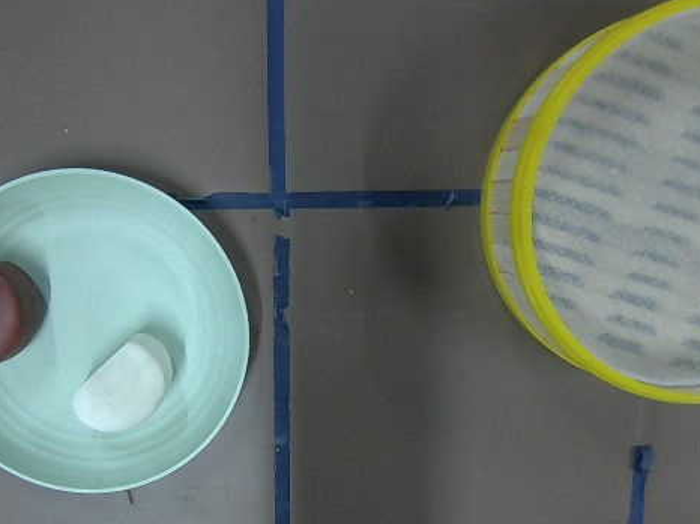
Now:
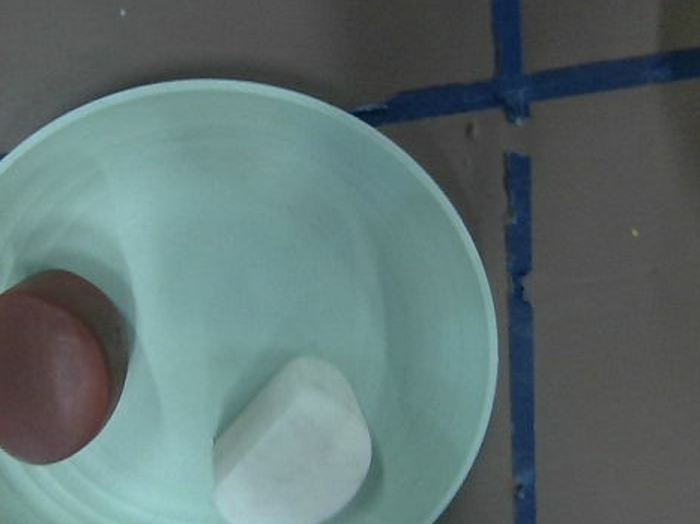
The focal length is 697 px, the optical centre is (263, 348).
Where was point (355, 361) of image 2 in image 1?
[177, 344]
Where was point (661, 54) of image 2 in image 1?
[366, 192]
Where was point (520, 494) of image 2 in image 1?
[278, 451]
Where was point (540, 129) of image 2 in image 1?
[293, 224]
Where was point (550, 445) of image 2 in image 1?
[299, 420]
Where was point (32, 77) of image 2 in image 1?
[13, 156]
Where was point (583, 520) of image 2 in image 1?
[320, 476]
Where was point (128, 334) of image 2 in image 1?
[43, 306]
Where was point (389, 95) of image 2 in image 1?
[209, 193]
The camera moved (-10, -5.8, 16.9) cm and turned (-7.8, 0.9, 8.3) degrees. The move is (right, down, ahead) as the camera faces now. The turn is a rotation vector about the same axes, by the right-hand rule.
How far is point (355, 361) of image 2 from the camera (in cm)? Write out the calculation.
In image 1: (177, 344)
Lens distortion: small
With the camera's turn undone = (177, 344) rotated by (7.8, -0.9, -8.3) degrees = (158, 262)
Shift in x = 158 − 355 = -197 px
Pixels from centre = 158 − 263 = -105 px
Depth = (focal length × move right − pixels from centre × move ahead) / shift = (697 × (-10) − (-105) × 16.9) / (-197) = (-6970 − (-1774.5)) / (-197) = -5195.5 / (-197) = 26.4 cm
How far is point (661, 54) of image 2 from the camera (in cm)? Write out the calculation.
In image 1: (366, 192)
Lens distortion: small
With the camera's turn undone = (366, 192) rotated by (7.8, -0.9, -8.3) degrees = (327, 76)
Shift in x = 327 − 661 = -334 px
Pixels from centre = 327 − 263 = 64 px
Depth = (focal length × move right − pixels from centre × move ahead) / shift = (697 × (-10) − 64 × 16.9) / (-334) = (-6970 − 1081.6) / (-334) = -8051.6 / (-334) = 24.1 cm
